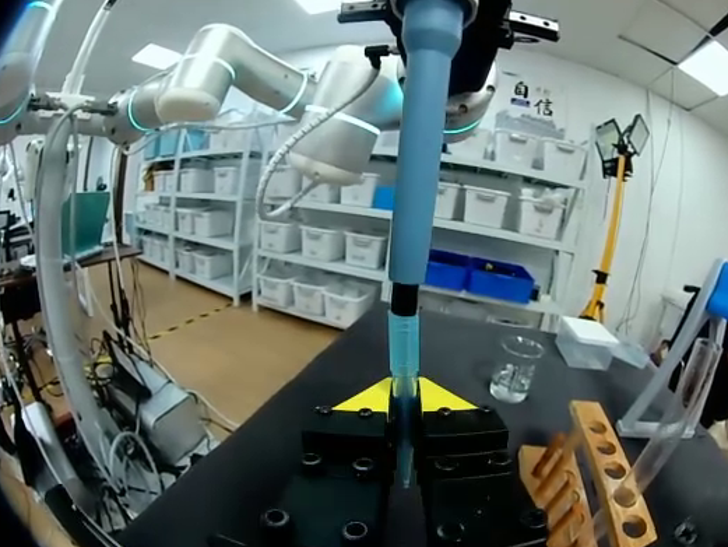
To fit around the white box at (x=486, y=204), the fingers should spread 25 centimeters.
